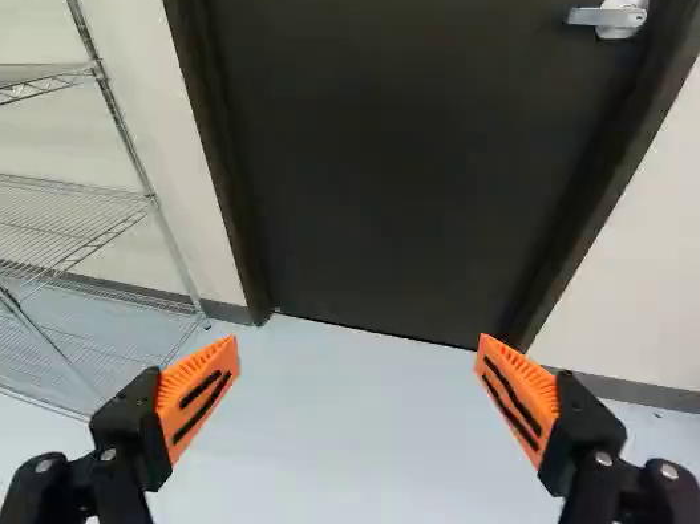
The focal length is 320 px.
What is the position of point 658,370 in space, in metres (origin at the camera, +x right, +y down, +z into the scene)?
(0.975, 0.345, 0.972)

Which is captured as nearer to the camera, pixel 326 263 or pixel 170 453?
pixel 170 453

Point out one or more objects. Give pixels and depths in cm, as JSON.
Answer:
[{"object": "silver lever handle", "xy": [610, 13], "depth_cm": 54.9}, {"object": "dark door", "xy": [380, 141], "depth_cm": 82.7}]

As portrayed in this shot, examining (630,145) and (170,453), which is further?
(630,145)

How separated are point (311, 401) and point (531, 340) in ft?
2.411

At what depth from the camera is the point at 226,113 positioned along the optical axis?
2.827ft

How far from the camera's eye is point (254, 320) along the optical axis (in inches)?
48.81

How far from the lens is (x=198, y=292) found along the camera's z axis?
128.1 cm

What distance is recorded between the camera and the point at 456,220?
906 mm

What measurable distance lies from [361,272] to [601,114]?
742mm

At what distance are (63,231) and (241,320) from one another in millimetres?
727

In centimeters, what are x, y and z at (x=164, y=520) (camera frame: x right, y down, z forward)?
(-46.0, 64.1, 75.0)

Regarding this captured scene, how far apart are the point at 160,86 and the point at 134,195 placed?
35.5 cm

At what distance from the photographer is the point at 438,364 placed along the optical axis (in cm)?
112.6

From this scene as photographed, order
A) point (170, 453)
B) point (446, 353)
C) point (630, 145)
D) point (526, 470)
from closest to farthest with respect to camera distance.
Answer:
point (170, 453) < point (630, 145) < point (526, 470) < point (446, 353)

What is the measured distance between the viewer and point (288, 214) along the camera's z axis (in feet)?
3.376

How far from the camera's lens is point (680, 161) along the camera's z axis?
0.652 meters

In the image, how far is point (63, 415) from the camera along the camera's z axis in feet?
3.108
